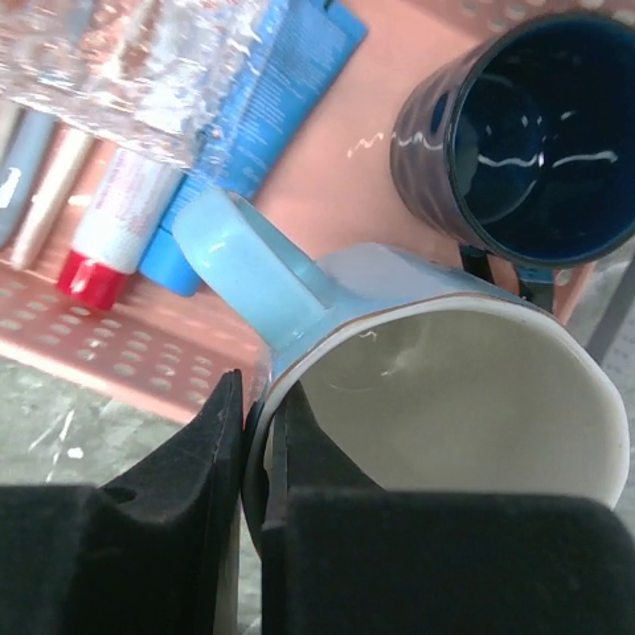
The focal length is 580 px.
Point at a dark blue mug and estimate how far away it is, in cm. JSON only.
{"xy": [537, 131], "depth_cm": 27.3}
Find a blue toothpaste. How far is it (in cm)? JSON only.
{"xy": [311, 33], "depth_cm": 25.3}
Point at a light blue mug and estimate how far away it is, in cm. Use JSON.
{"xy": [463, 397], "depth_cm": 17.2}
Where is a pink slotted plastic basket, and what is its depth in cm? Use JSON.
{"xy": [148, 351], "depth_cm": 24.6}
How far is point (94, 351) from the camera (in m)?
0.221
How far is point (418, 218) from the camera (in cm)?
28.8
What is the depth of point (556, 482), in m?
0.145
